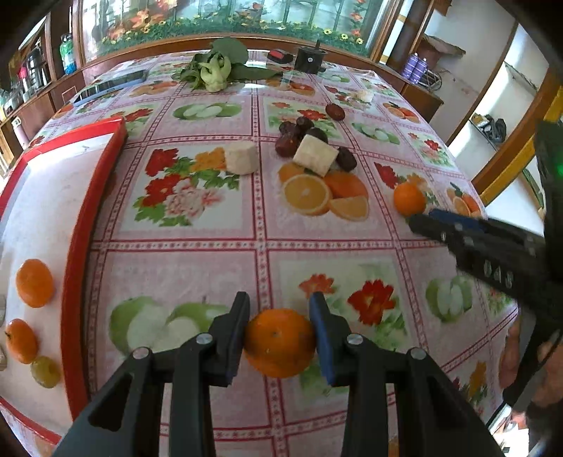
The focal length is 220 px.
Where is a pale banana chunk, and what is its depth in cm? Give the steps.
Location: (313, 154)
Opposite edges: (298, 146), (332, 164)
Apparent size = √((332 - 298)² + (164 - 146)²) = 38 px
Real size ≈ 3.3 cm
Depth = focal length × real size / apparent size = 220 × 3.3 / 38 = 19.1 cm
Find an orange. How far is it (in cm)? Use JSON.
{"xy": [280, 345], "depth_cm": 8.7}
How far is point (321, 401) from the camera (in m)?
0.10
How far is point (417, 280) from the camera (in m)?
0.16
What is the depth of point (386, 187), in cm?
20.8
